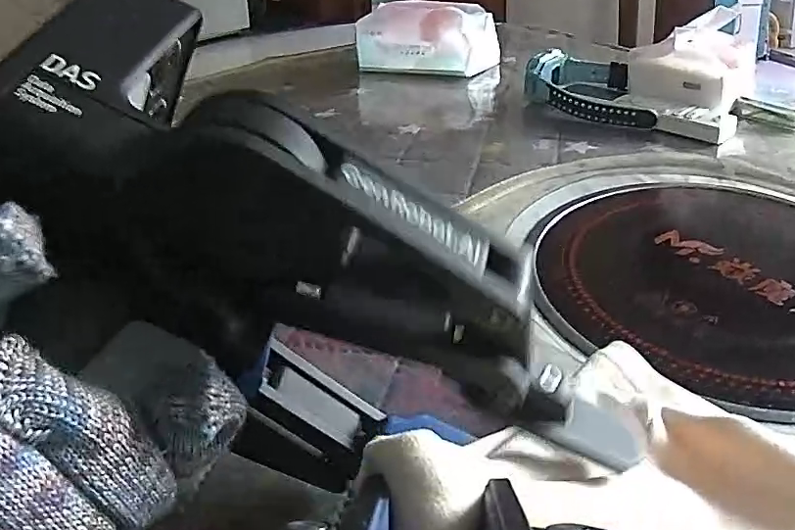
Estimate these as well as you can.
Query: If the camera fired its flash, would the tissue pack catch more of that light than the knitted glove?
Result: No
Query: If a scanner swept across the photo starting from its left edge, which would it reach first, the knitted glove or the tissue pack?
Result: The knitted glove
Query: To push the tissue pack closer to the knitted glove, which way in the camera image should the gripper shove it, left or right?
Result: Left
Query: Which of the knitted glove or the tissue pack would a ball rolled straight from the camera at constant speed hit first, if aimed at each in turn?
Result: The knitted glove
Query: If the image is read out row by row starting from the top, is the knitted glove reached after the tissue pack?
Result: Yes
